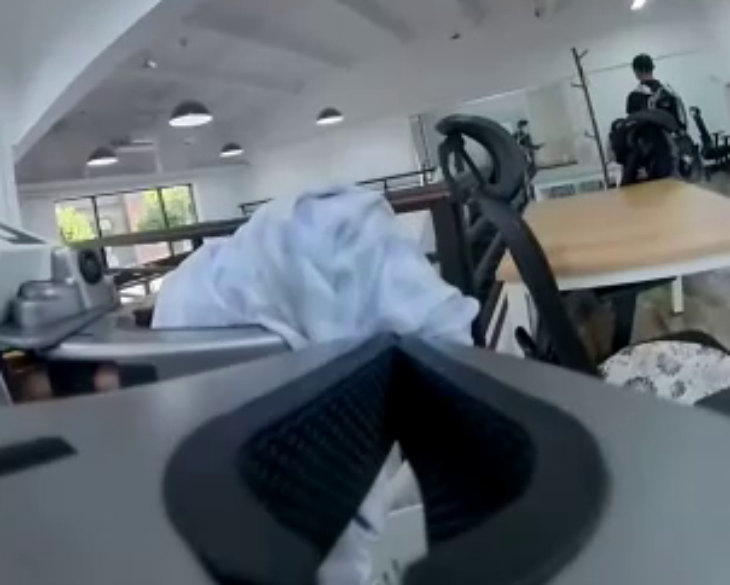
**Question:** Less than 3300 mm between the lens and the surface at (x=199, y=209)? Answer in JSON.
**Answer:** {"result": false}

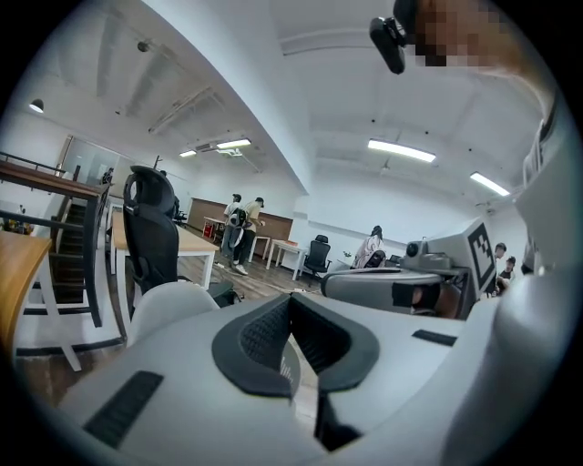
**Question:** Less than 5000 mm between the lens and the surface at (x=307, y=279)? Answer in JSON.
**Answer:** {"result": true}

